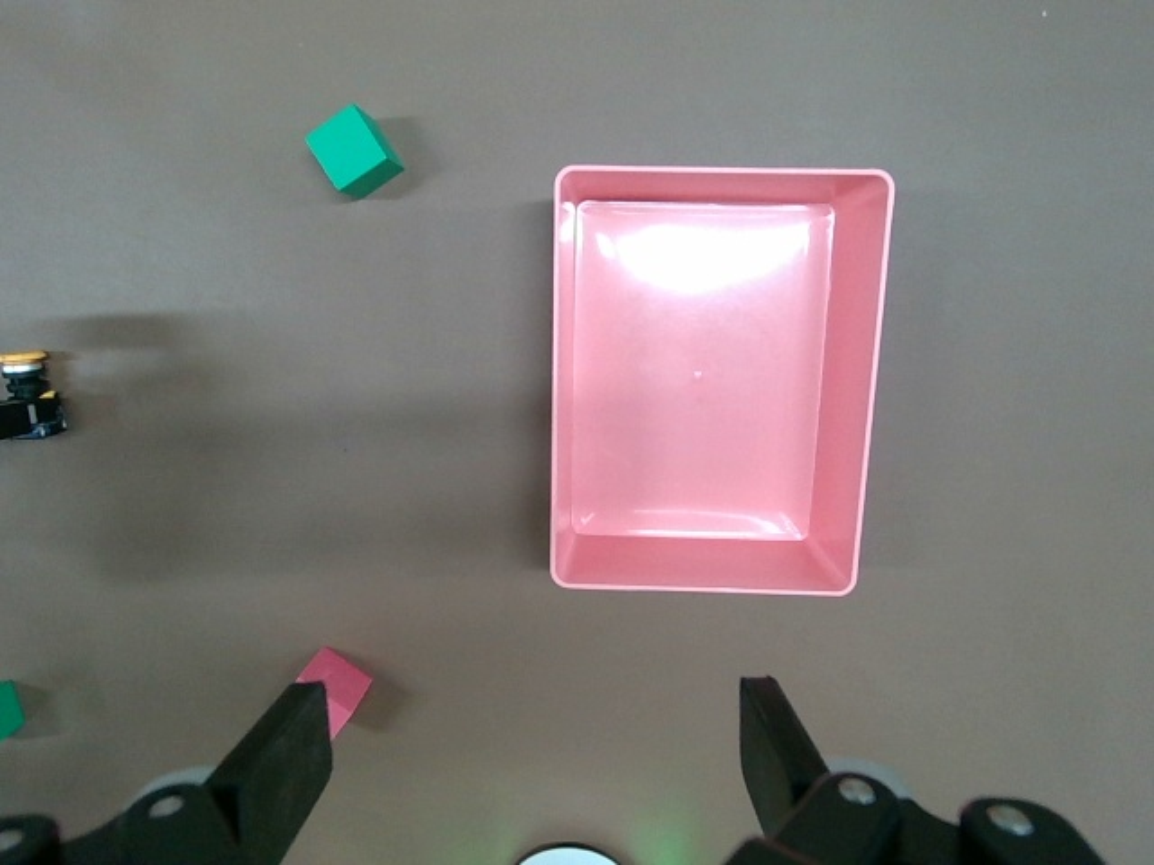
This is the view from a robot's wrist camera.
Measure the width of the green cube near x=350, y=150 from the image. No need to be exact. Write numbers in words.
Five centimetres

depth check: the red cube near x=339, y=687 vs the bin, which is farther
The red cube

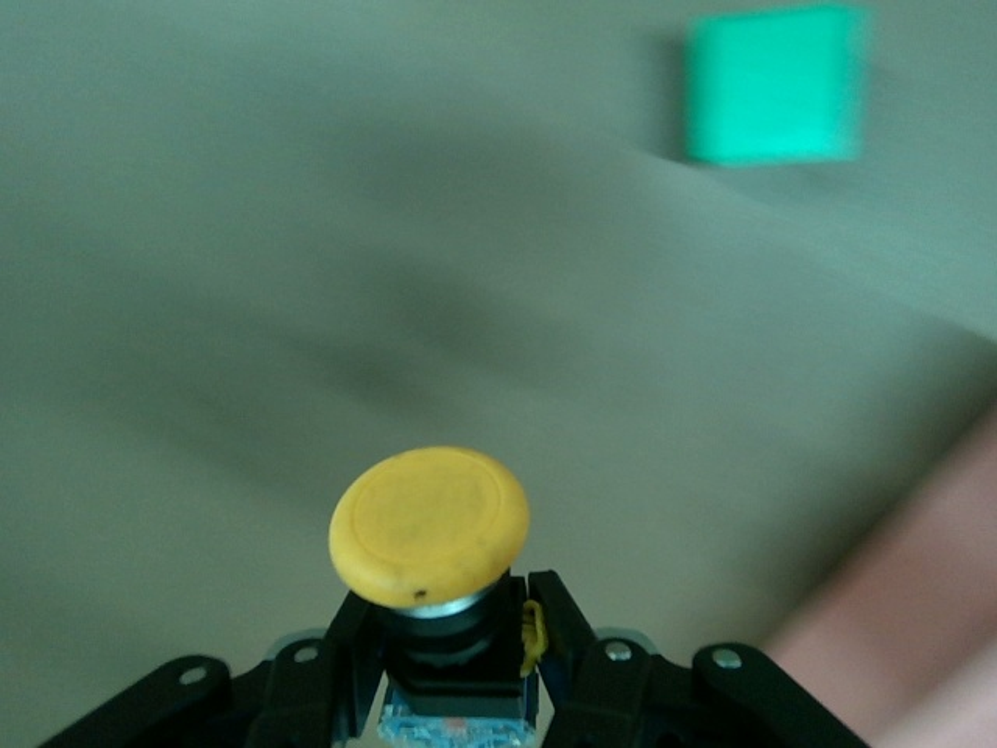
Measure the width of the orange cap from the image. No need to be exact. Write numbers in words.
Four centimetres

